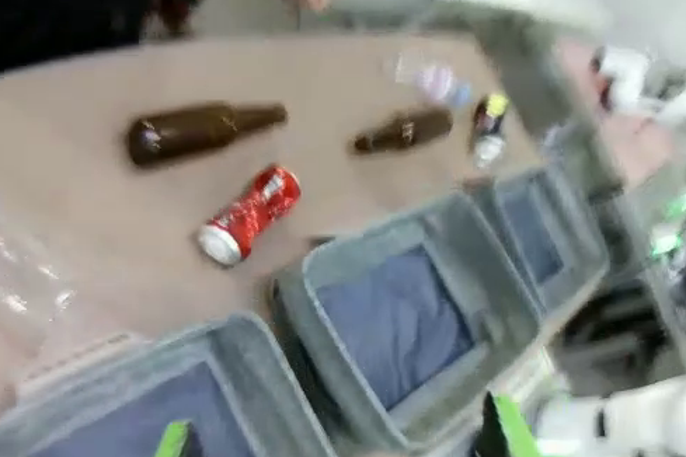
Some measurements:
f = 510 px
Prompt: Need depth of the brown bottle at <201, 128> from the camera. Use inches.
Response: 19.9 in

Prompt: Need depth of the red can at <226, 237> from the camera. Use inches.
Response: 19.0 in

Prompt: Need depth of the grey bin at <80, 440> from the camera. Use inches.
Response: 15.6 in

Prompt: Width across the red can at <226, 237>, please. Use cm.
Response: 4.3 cm

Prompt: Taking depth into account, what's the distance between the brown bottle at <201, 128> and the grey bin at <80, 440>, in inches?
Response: 13.0 in

